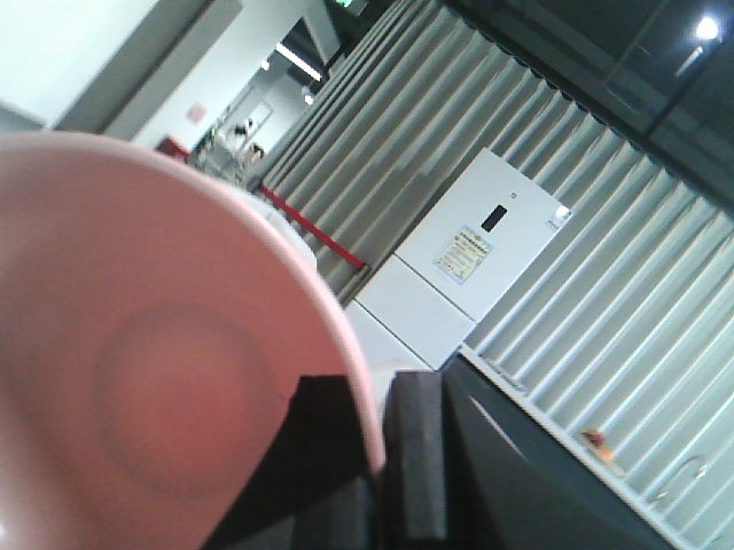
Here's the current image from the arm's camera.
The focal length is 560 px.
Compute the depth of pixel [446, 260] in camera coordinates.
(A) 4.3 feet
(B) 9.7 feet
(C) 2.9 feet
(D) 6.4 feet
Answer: B
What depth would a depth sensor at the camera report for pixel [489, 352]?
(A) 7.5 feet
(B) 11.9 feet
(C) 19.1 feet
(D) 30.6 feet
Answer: B
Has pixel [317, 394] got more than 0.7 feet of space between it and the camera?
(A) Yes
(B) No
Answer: B
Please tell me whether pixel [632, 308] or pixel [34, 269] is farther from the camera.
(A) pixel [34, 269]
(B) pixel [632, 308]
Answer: B
